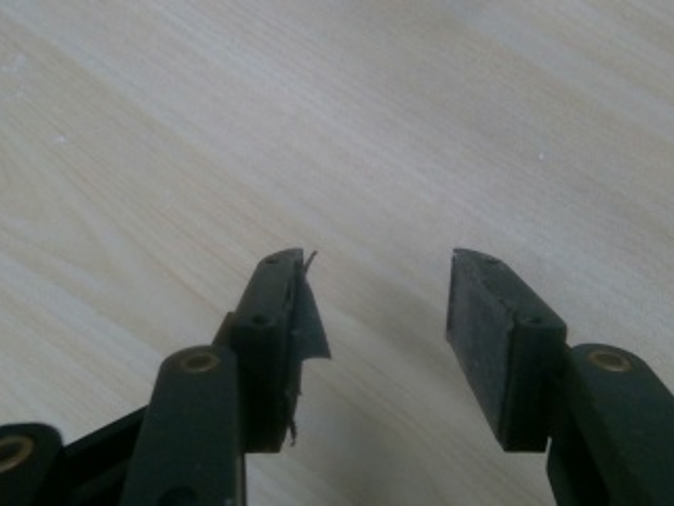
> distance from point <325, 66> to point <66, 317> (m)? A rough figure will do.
0.12 m
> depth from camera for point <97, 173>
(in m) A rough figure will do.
0.15 m
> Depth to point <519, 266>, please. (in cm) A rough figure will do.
14 cm
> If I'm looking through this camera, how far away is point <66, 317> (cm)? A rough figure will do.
15 cm
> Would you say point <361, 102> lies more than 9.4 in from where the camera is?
no
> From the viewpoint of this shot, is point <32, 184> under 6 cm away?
no
